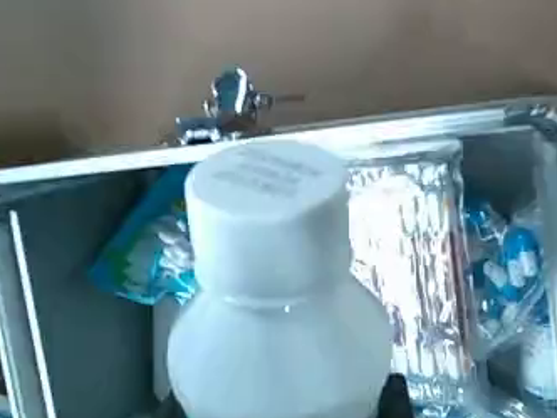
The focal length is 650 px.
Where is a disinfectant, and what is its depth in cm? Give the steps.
Location: (282, 346)
Endpoints: (168, 357), (390, 357)
Span in the image = 390 − 168 = 222 px
True span ≈ 4.1 cm
Depth = focal length × true span / span in the image = 650 × 4.1 / 222 = 12.0 cm
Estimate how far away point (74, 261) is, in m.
0.32
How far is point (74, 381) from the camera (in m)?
0.32
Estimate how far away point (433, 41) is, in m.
0.31
